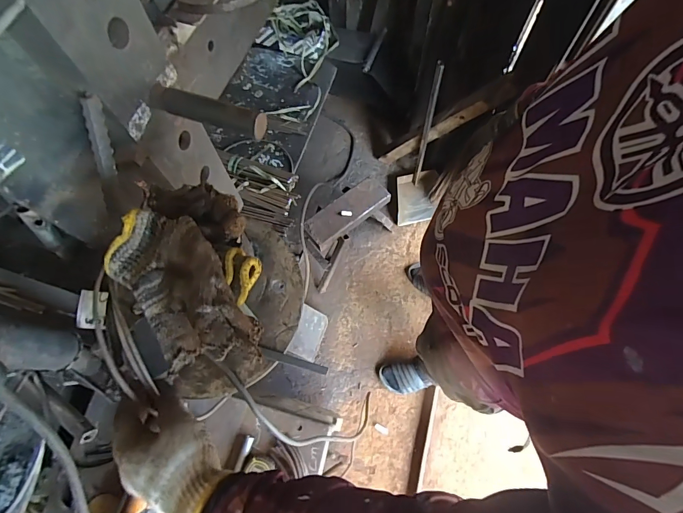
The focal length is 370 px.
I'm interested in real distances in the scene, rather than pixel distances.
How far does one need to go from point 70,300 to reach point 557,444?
586 mm

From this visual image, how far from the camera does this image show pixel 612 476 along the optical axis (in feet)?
0.47

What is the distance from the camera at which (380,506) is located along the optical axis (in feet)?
0.97

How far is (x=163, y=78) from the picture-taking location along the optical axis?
1.680 feet

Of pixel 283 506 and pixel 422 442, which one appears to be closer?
pixel 283 506

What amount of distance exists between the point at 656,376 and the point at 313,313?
42.59 inches

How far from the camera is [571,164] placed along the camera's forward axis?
0.768 feet

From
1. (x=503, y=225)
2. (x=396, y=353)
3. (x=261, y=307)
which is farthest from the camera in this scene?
(x=396, y=353)

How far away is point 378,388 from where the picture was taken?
4.052 ft

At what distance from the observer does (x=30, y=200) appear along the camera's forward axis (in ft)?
1.54

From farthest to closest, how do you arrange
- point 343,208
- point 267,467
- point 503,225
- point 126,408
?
point 343,208 > point 267,467 > point 126,408 > point 503,225

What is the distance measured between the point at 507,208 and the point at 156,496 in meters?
0.40

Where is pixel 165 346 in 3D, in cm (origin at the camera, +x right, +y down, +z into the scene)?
(-17.0, 8.7, 36.1)

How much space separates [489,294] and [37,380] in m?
0.56

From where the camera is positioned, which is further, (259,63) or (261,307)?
(259,63)

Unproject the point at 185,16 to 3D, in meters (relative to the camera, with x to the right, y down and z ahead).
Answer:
(-0.207, -0.319, 0.497)

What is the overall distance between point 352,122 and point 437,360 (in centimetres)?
128.9

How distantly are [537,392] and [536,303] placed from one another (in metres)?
0.05

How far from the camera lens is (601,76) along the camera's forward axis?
228 mm

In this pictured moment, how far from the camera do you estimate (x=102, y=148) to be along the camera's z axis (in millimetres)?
448

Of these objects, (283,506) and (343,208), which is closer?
(283,506)

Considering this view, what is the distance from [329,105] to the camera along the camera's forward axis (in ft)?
5.09

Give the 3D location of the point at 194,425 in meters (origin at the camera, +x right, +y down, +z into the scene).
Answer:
(-0.146, 0.168, 0.371)
